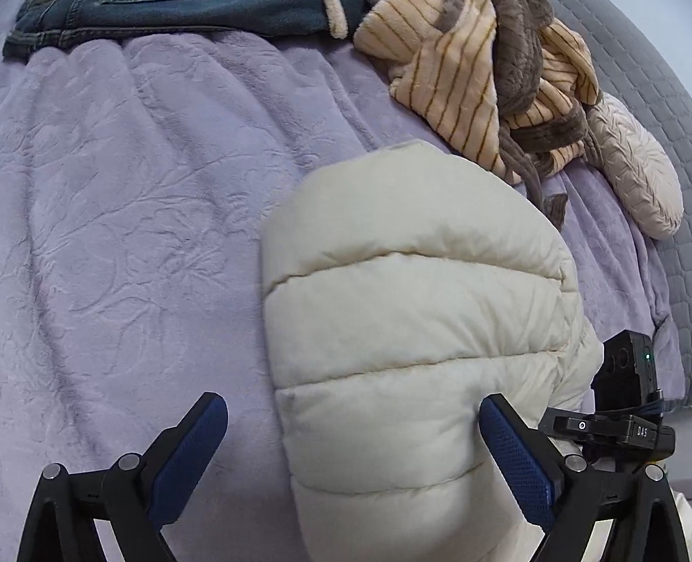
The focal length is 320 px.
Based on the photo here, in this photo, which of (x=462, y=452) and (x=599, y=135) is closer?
(x=462, y=452)

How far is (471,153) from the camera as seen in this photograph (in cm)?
29.7

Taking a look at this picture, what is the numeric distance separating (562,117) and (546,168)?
0.089m

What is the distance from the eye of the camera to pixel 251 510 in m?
0.124

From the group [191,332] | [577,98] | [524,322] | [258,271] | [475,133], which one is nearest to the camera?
[524,322]

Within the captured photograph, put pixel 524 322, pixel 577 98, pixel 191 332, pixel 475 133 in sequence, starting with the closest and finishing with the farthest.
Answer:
1. pixel 524 322
2. pixel 191 332
3. pixel 475 133
4. pixel 577 98

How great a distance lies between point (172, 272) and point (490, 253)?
0.151 m

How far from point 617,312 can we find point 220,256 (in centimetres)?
57.6

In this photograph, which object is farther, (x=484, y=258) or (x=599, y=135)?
(x=599, y=135)

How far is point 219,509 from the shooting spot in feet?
0.386

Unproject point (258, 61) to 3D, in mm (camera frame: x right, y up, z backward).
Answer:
(-76, 194, -221)

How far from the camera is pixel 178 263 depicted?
148 mm

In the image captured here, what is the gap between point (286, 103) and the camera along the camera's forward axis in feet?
0.687

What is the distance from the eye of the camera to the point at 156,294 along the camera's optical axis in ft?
0.453

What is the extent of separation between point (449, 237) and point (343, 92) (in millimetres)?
229

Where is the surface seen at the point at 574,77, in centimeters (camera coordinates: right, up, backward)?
(39.3, 37.0, -35.8)

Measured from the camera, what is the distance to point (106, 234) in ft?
0.430

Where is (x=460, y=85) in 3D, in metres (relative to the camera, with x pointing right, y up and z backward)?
(0.112, 0.197, -0.257)

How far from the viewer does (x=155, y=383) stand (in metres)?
0.126

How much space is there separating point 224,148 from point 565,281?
21.3 centimetres

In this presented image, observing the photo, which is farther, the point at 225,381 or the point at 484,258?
the point at 225,381

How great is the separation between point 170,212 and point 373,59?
29.4cm

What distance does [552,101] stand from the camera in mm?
290
